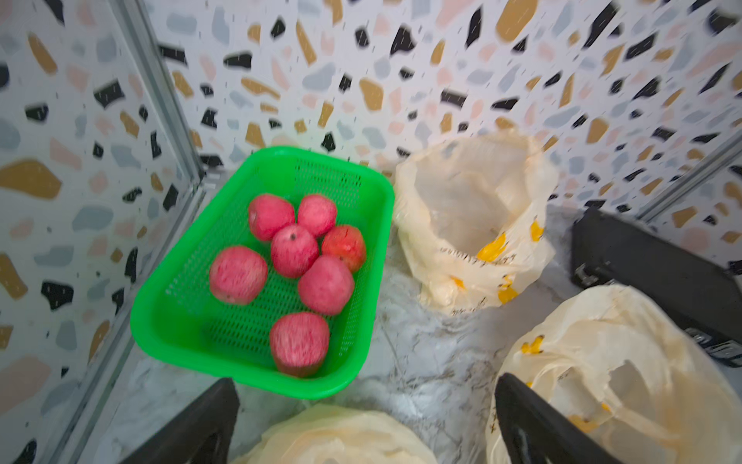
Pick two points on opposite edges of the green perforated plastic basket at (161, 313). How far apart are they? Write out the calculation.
True span: about 25.9 cm
Opposite edges: (178, 240), (378, 295)
Span in the image = sqrt((378 - 178)^2 + (295 - 240)^2) = 207 px
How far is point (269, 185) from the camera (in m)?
0.502
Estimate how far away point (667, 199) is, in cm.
69.5
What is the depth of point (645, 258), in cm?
51.4
